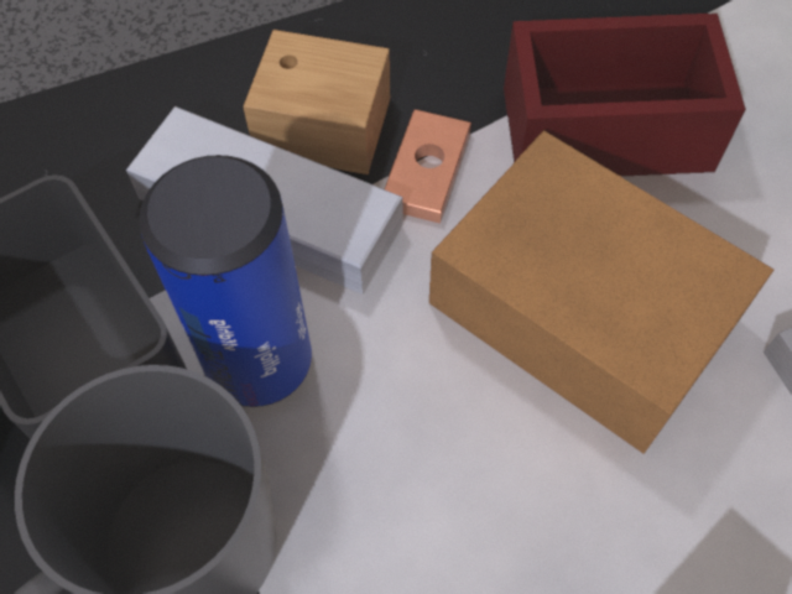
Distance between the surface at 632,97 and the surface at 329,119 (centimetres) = 17.6
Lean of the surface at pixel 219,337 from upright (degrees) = 0
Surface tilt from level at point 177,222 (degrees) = 0
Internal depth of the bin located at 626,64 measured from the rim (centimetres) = 4.5
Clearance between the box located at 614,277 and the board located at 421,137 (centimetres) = 2.5
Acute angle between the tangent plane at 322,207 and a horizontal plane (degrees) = 0
